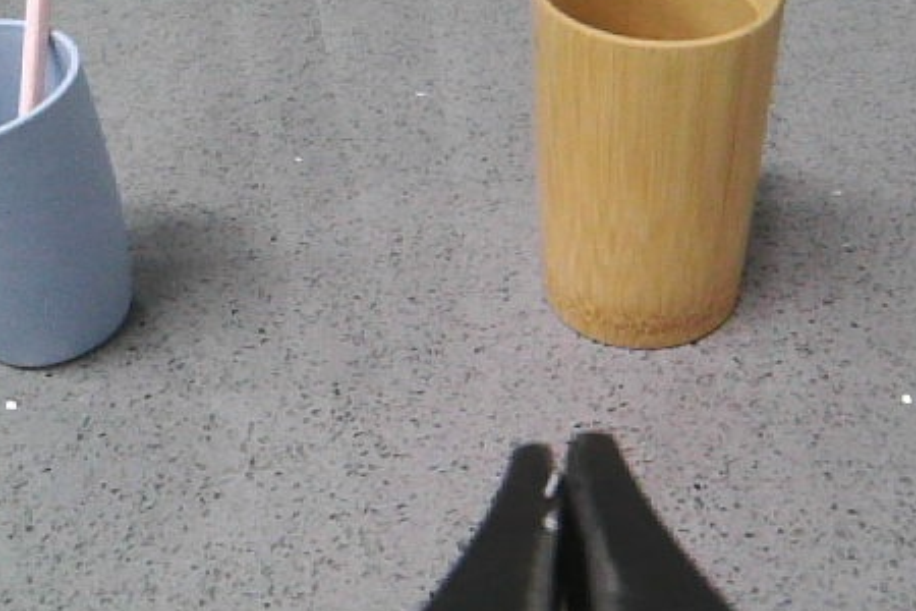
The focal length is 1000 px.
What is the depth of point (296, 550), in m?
0.302
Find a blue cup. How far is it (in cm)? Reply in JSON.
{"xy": [19, 225], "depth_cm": 30.9}
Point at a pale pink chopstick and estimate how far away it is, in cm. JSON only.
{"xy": [37, 19], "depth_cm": 31.8}
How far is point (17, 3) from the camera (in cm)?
55.5
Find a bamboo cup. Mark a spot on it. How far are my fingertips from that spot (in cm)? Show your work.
Where the fingertips would meet: pixel (583, 516), depth ≈ 11.7 cm
Bamboo cup: pixel (656, 19), depth ≈ 35.0 cm
Forward = object depth - fingertip depth = 35.0 - 11.7 = 23.3 cm
Right of the fingertips ≈ 3.2 cm
Down from the fingertips ≈ -10.9 cm
Straight-line distance = √(forward² + right² + down²) = √(23.3² + 3.2² + (-10.9)²) = 25.9 cm
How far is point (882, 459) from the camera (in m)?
0.328
